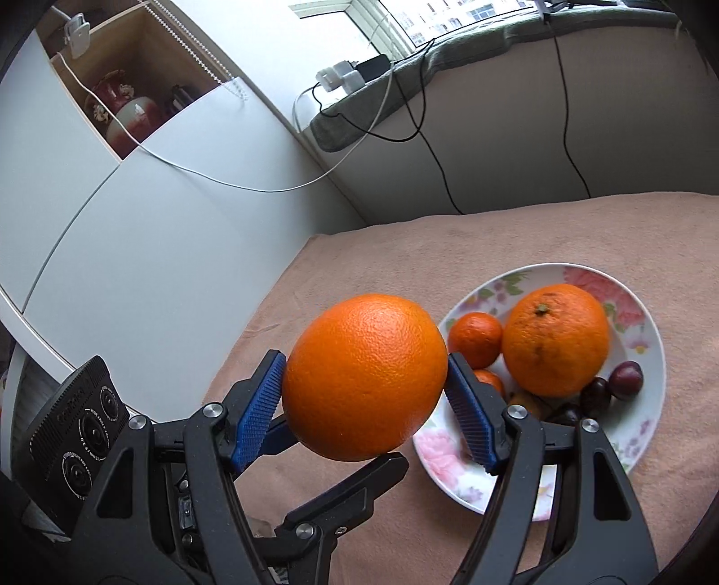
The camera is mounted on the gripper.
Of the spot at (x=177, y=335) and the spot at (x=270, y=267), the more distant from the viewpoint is the spot at (x=270, y=267).
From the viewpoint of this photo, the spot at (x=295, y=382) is four inches away.
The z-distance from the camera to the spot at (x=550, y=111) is ten inches.
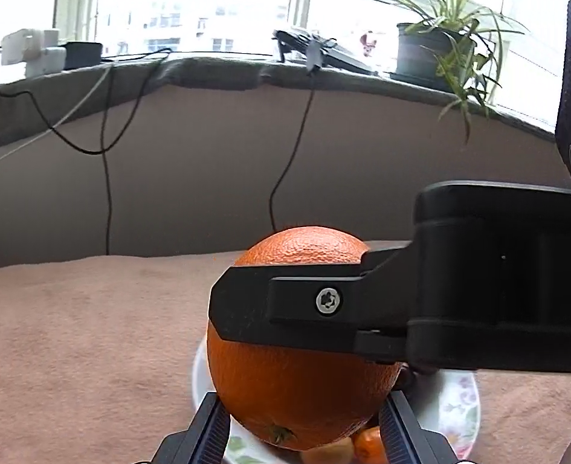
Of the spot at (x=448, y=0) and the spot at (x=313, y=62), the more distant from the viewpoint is the spot at (x=448, y=0).
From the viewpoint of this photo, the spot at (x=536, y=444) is seven inches away.
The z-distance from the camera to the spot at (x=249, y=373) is four inches.
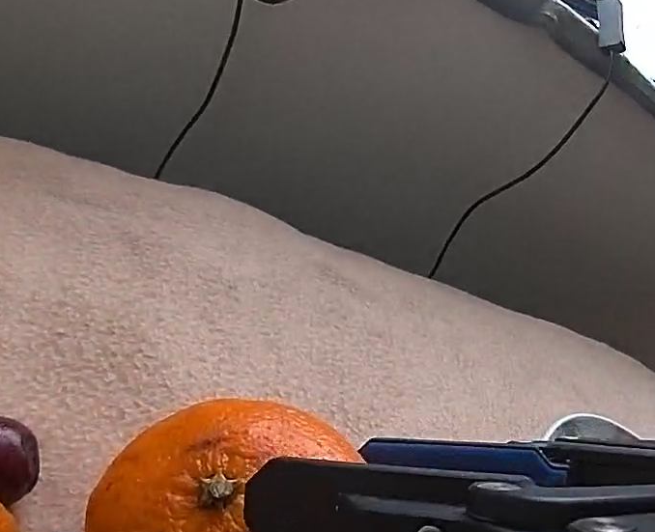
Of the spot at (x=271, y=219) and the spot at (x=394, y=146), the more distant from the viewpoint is the spot at (x=394, y=146).
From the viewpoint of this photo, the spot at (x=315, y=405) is nine inches away.
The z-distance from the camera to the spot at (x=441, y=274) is twenty-one inches.
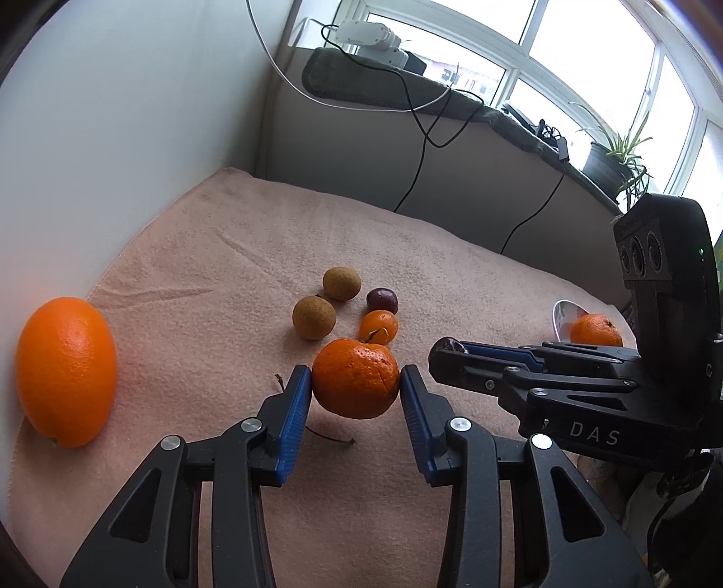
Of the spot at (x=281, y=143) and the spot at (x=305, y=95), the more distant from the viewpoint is the spot at (x=281, y=143).
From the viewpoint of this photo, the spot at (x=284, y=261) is nine inches away.
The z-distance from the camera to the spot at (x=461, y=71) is thirty-three inches.
